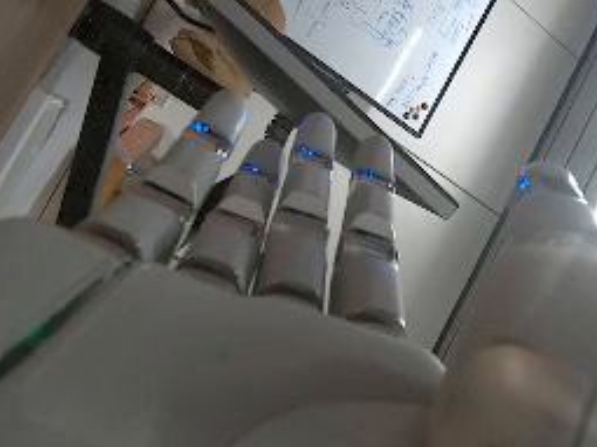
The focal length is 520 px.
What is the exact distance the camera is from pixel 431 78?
2.07 meters

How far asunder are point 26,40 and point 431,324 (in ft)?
7.48

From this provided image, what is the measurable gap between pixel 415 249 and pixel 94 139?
1.96 meters

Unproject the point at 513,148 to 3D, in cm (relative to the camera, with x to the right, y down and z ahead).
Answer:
(105.2, -33.6, 235.7)

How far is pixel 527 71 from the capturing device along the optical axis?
7.502 ft

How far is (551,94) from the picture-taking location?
232.7cm

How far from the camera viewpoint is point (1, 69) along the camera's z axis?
0.41m

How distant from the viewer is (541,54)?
2278 mm

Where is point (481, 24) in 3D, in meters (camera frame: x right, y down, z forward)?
(0.781, -0.786, 2.050)

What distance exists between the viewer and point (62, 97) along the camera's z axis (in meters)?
0.61

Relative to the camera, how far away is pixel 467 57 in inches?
87.75

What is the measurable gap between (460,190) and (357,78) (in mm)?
744

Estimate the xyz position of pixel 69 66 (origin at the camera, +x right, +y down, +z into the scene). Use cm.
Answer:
(-22.9, -15.3, 57.5)

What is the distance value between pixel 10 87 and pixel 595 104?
228.6 centimetres

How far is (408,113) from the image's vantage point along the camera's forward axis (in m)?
2.09

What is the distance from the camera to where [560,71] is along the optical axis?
2313 mm
